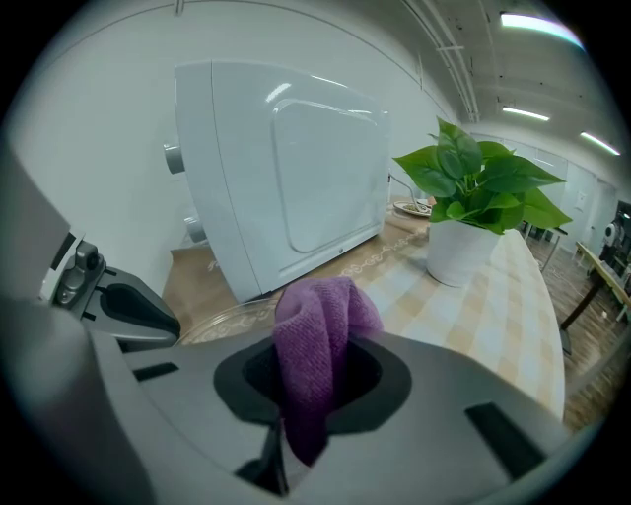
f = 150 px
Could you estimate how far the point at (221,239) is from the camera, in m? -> The z-distance from the camera to the point at (221,239) is 0.119m.
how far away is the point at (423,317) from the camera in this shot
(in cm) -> Along the camera's viewing axis, the point at (423,317) is 13.9cm out.
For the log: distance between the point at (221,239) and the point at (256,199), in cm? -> From the point at (221,239) to the point at (256,199) it is 4.8cm.
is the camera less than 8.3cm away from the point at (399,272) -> No.
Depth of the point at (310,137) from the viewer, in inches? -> In this image, the depth of the point at (310,137) is roughly 5.1in.
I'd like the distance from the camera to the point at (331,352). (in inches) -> The range from the camera to the point at (331,352) is 2.7in.
